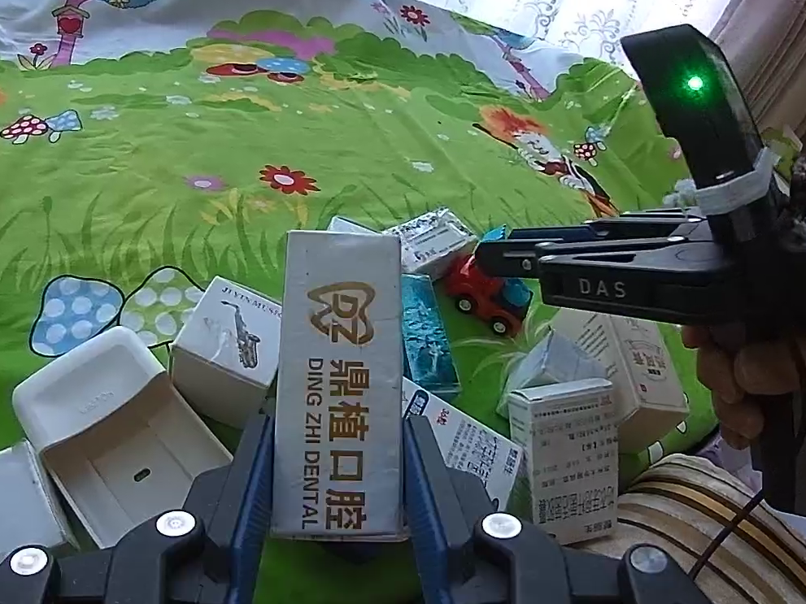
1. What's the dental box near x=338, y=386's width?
Around 2.9 centimeters
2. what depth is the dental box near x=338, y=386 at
Around 11.7 centimeters
